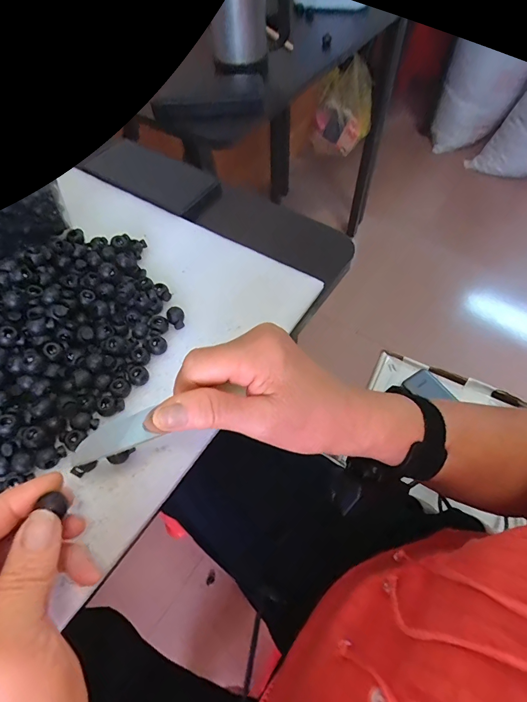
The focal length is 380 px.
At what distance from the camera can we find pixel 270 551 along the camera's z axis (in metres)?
0.414

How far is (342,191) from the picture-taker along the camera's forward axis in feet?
4.387

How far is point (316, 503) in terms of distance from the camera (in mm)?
415

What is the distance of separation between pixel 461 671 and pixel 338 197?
1.399 meters

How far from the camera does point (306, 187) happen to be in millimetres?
1496

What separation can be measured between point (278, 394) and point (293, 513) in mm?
251

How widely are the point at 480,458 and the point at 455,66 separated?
5.072 feet

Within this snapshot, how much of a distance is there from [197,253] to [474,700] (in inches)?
14.40

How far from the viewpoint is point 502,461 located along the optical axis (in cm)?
29.1

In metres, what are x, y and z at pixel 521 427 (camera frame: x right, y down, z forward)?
(0.210, 0.063, 0.313)

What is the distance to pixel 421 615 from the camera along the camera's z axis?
214 mm

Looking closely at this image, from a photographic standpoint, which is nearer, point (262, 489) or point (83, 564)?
point (83, 564)

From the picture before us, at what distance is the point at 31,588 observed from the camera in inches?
6.87

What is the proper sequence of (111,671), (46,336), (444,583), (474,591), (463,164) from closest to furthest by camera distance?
(474,591), (444,583), (46,336), (111,671), (463,164)

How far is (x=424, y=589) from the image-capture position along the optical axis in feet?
0.754

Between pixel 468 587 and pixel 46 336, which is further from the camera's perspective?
pixel 46 336

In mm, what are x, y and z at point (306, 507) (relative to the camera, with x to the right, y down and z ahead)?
(47, 169, 415)

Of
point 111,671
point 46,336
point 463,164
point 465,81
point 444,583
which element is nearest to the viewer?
point 444,583

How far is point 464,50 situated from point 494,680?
1.643 metres

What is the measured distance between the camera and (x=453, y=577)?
0.722 feet

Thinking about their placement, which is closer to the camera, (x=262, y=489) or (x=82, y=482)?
(x=82, y=482)

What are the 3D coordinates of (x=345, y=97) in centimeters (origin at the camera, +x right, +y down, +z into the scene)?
(21.5, -66.3, 100.4)

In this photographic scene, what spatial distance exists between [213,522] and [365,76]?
1096 millimetres
